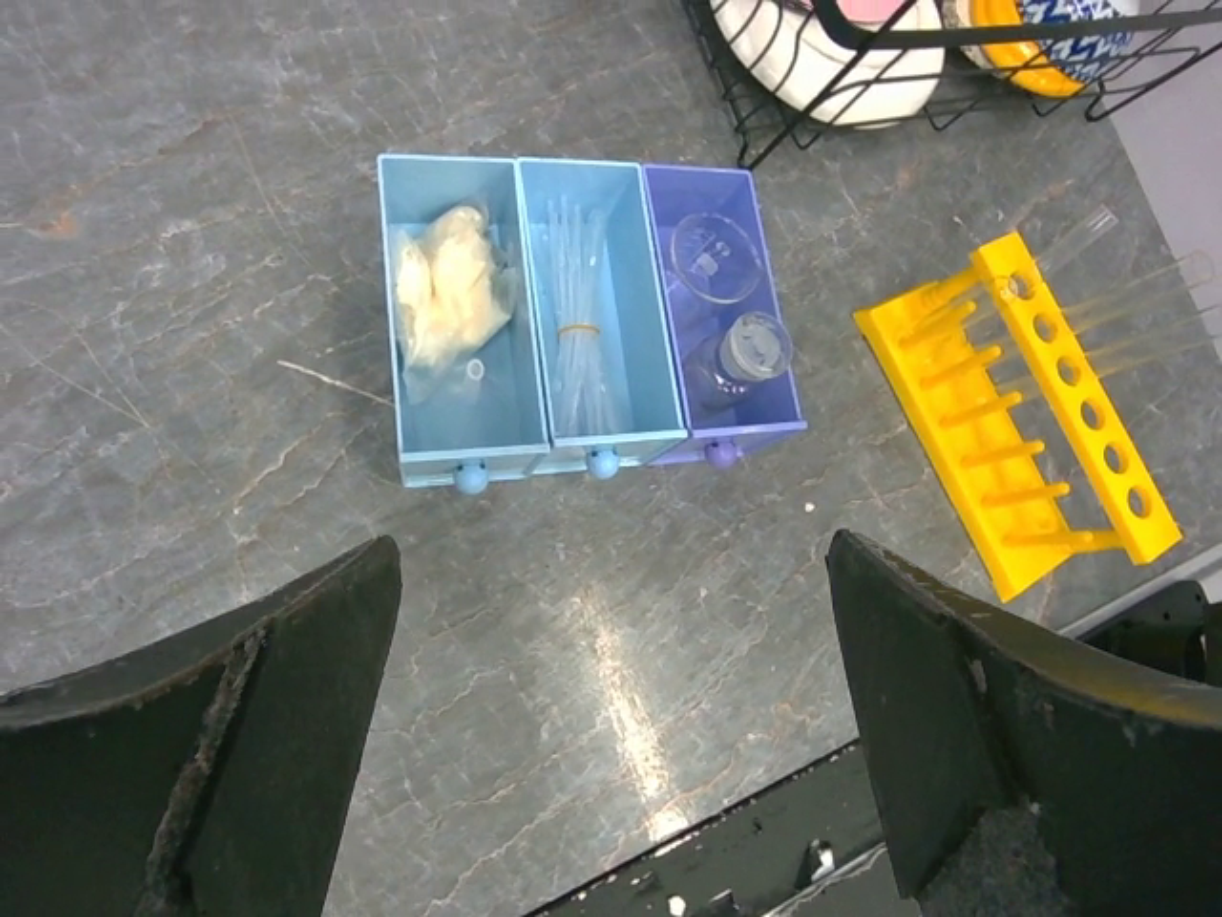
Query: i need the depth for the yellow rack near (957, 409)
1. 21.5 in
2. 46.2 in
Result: 1
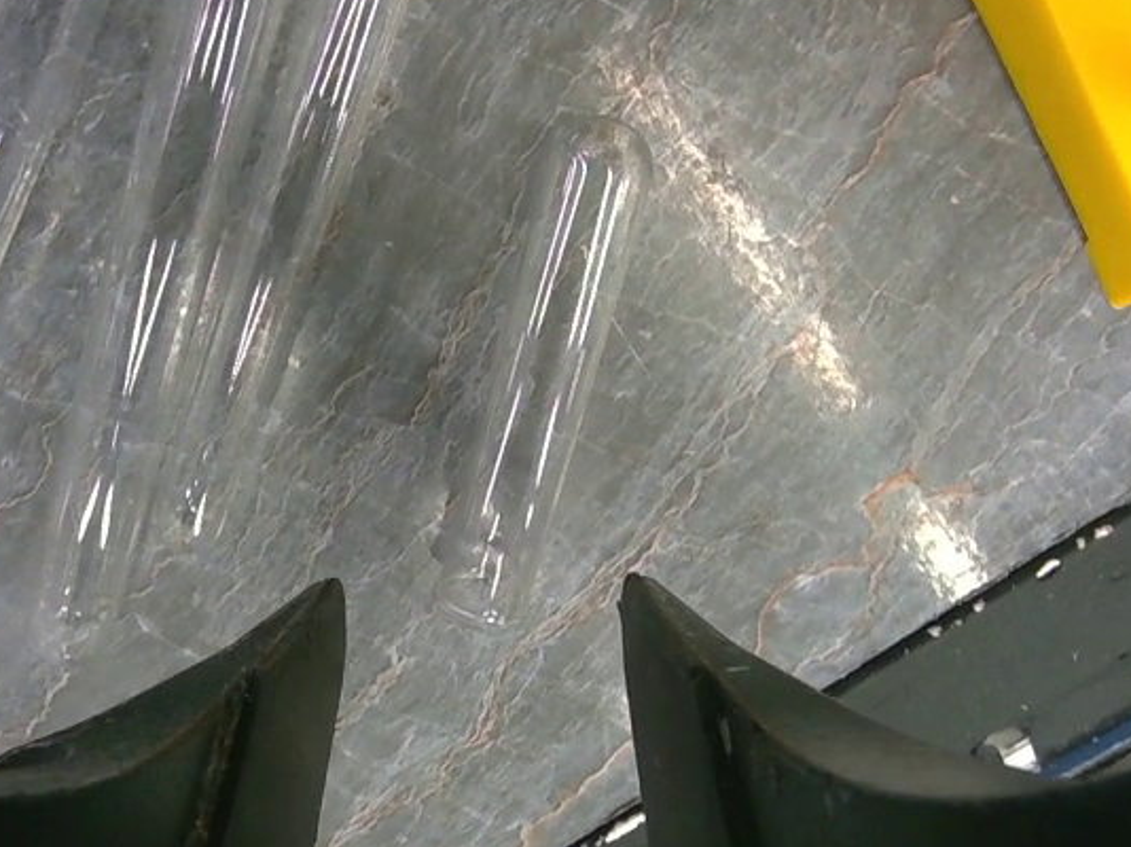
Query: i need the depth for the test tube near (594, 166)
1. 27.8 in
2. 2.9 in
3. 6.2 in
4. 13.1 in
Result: 3
